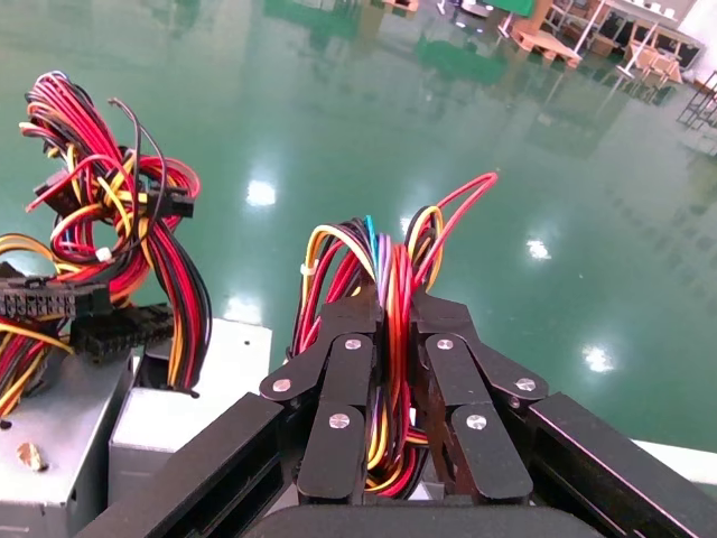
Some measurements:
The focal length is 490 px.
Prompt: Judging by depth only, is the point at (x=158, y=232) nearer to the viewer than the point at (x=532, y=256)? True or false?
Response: True

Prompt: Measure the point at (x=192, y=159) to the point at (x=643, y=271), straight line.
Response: 2.22 metres

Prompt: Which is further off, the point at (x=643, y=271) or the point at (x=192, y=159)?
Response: The point at (x=643, y=271)

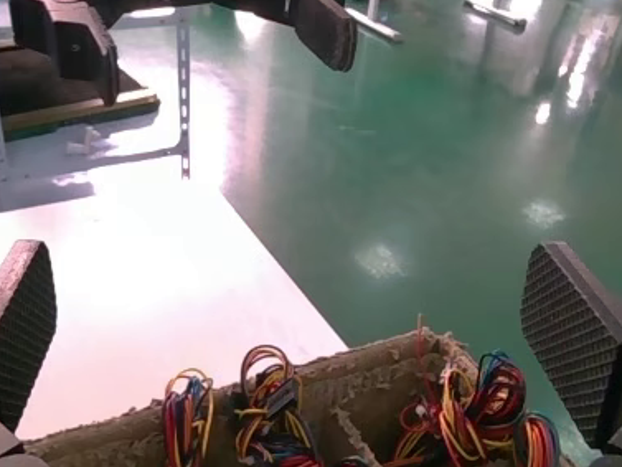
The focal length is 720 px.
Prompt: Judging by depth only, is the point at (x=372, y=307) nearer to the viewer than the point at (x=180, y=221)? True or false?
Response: False

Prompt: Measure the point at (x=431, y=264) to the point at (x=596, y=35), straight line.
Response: 2.33 metres

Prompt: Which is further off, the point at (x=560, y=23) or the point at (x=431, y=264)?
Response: The point at (x=560, y=23)

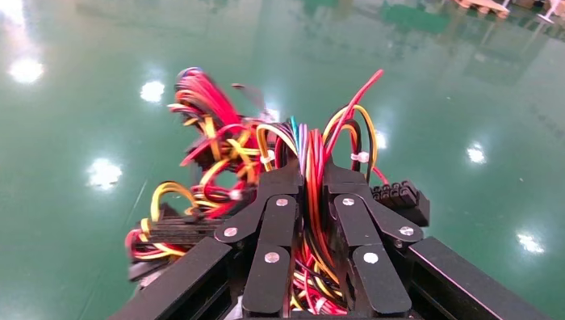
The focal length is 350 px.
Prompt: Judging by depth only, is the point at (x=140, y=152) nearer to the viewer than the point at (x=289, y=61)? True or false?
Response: True

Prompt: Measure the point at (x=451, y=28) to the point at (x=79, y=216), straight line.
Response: 3.93 metres

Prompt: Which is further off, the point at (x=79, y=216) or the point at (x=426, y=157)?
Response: The point at (x=426, y=157)

